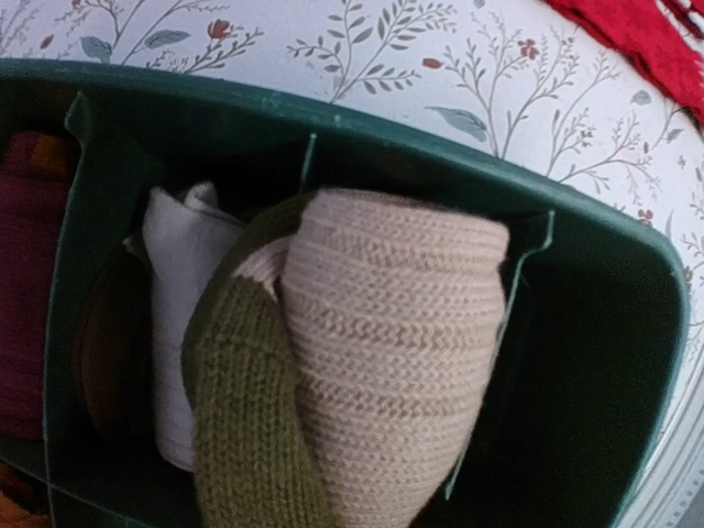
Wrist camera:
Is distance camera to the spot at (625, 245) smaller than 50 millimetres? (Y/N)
N

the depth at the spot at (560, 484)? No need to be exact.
111 millimetres, roughly.

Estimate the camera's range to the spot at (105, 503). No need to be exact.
Somewhere near 79 millimetres.

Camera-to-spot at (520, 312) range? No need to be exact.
Close to 160 millimetres.

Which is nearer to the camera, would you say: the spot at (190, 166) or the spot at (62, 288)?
It's the spot at (62, 288).

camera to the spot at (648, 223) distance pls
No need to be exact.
Approximately 178 millimetres.

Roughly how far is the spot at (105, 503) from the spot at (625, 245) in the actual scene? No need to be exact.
Somewhere around 168 millimetres.

